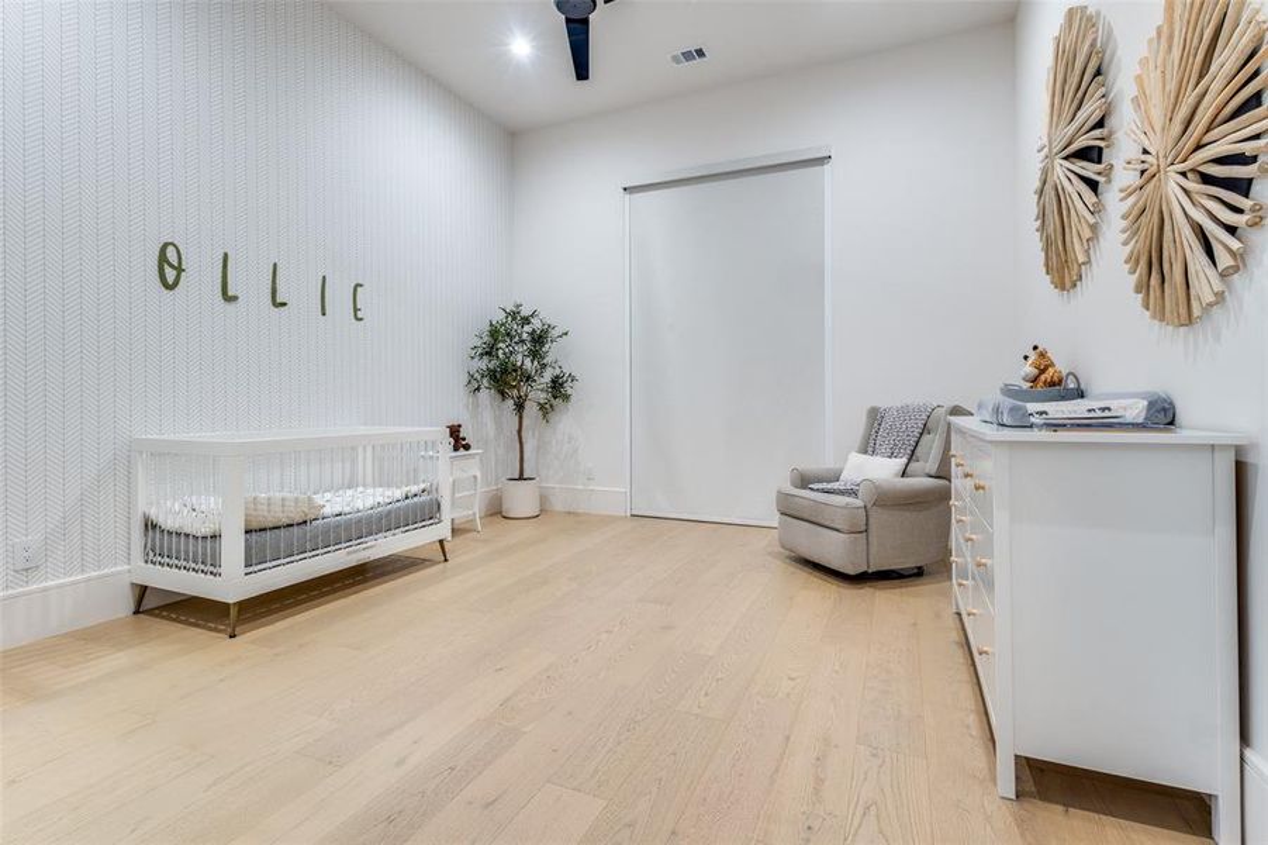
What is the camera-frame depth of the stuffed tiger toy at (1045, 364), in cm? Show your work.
Edges: (1037, 344), (1037, 389)
Real size across the line of sight ≈ 17.1 cm
Size in the image = 389 - 344 = 45 px
Focal length ≈ 590 px
Distance from the camera = focal length · real size / size in the image = 590 · 17.1 / 45 = 224.2 cm
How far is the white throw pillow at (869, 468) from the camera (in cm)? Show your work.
Edges: (843, 465), (903, 473)
Real size across the line of sight ≈ 33.4 cm
Size in the image = √((903 - 843)² + (473 - 465)²) = 61 px
Distance from the camera = focal length · real size / size in the image = 590 · 33.4 / 61 = 323.0 cm
